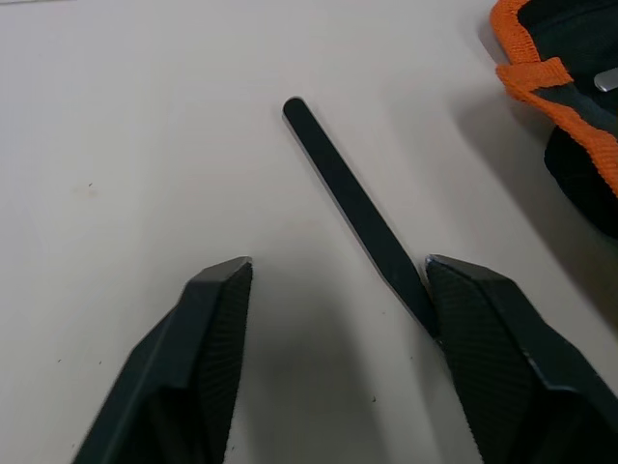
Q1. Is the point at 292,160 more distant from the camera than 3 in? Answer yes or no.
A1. Yes

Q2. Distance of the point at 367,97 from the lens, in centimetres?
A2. 14.2 cm

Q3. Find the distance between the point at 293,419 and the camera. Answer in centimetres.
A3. 9.1 cm

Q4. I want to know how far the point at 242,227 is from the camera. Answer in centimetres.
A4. 11.5 cm

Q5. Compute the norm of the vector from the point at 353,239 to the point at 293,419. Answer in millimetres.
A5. 52 mm

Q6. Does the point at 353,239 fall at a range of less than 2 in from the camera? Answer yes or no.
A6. No

